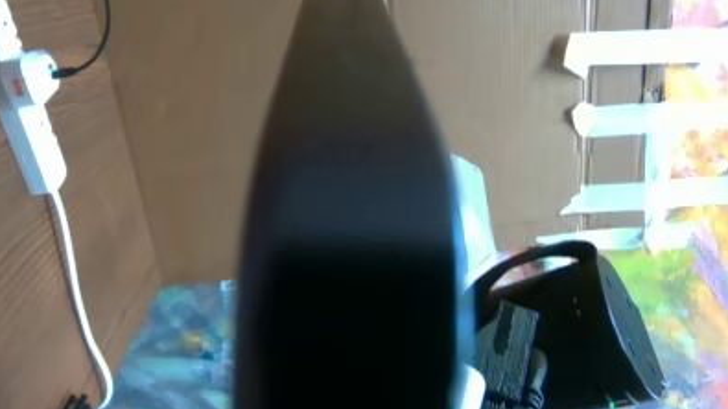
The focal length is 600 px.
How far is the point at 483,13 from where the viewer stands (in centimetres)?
95.2

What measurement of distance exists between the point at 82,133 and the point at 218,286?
407 mm

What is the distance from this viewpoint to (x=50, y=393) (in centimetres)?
61.0

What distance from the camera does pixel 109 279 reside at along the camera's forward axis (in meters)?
0.813

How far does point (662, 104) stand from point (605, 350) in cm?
92.3

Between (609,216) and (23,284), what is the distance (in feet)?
3.051

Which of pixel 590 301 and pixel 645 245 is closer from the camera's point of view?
pixel 590 301

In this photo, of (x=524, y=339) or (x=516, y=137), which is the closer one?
(x=524, y=339)

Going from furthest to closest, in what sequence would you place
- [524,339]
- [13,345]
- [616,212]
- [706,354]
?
1. [706,354]
2. [616,212]
3. [13,345]
4. [524,339]

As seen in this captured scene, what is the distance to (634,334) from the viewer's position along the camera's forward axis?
232mm

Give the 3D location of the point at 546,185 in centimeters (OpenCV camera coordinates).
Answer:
(30.4, -3.1, 106.1)

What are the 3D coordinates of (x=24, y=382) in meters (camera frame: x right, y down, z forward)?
(-0.342, 0.180, 0.560)

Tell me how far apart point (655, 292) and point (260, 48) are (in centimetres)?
83.4

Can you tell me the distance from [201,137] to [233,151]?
0.186ft

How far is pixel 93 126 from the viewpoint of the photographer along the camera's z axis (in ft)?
2.705

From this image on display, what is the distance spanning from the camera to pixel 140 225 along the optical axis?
0.966 metres

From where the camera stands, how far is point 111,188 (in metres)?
0.858

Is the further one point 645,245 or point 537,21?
point 645,245

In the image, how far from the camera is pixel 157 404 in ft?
3.762

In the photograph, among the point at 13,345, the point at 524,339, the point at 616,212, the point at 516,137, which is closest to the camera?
the point at 524,339

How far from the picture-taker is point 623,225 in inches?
43.49

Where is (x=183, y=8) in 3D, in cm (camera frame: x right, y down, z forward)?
(-27.9, -30.2, 90.6)

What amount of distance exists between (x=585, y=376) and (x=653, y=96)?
916mm
